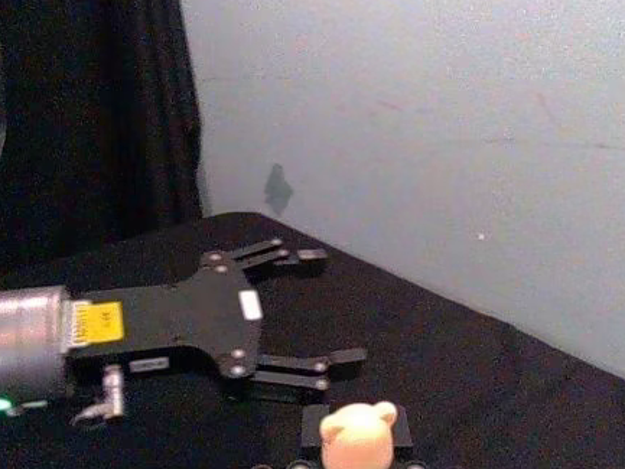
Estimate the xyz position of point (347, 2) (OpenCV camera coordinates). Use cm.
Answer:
(3.5, -23.6, 57.8)

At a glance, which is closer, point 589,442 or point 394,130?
point 589,442

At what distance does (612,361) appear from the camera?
45.1 cm

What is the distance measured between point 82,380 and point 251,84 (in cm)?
54.5

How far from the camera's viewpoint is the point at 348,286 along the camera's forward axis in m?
0.608

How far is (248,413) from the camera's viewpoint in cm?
42.6

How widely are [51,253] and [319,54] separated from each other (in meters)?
0.538

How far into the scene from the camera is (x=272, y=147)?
762 mm

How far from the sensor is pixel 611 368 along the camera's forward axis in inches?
17.86

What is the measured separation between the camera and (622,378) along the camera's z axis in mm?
436

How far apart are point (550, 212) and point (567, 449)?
0.611ft

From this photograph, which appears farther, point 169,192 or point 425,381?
point 169,192

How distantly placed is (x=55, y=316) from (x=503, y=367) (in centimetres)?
34.2

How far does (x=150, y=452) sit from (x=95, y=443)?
4.3cm

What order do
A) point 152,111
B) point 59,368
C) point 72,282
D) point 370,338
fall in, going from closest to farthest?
point 59,368 < point 370,338 < point 72,282 < point 152,111

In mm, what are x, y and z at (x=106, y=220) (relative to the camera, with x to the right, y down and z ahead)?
(-333, -23, 926)

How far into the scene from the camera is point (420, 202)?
1.885ft

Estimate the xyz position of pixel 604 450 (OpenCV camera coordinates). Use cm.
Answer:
(19.4, 14.4, 36.8)

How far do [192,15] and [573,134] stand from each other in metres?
0.599

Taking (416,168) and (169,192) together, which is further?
(169,192)

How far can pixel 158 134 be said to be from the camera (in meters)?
0.879

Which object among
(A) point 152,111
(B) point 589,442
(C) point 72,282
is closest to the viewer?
(B) point 589,442

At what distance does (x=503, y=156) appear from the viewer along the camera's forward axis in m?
0.482
